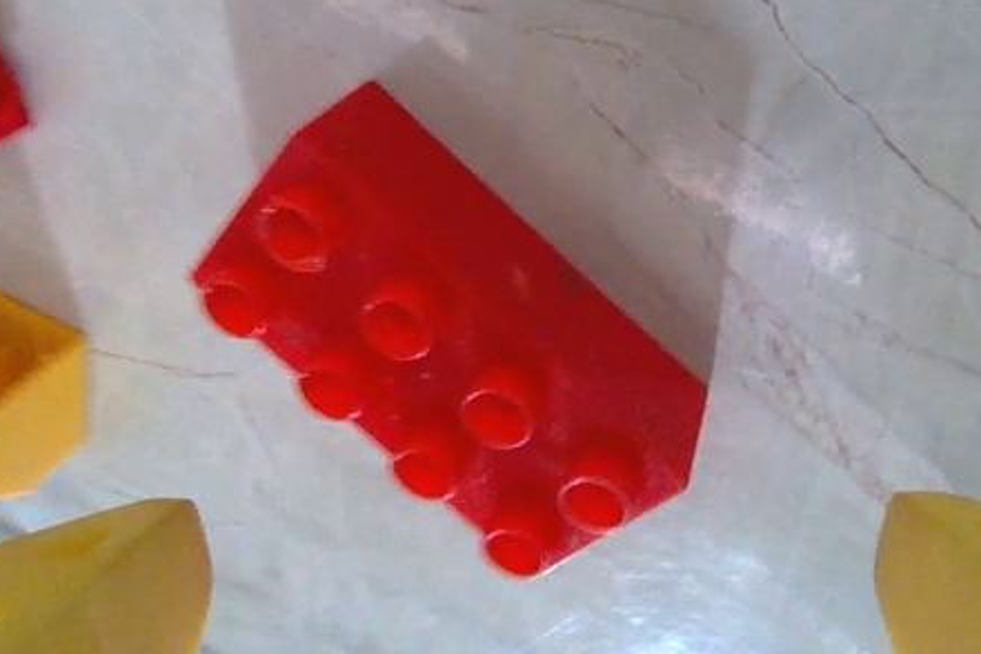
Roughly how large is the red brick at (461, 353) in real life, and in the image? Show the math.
True span ≈ 6.1 cm
Endpoints: (264, 173), (638, 516)
Span in the image = √((638 − 264)² + (516 − 173)²) = 507 px
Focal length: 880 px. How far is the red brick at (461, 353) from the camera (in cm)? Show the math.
Distance = focal length × true span ÷ span in the image = 880 × 6.1 ÷ 507 = 10.6 cm
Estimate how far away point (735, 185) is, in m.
0.106
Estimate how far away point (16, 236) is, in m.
0.152
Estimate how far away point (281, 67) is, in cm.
11.8
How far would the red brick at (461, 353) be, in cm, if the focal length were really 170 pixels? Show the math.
Distance = focal length × true span ÷ span in the image = 170 × 6.1 ÷ 507 = 2.0 cm
